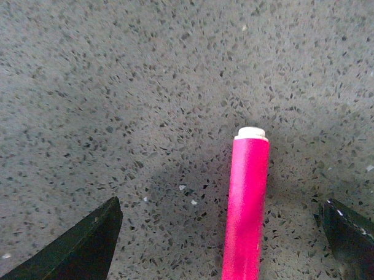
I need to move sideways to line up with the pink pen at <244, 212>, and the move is 11 mm to the right.
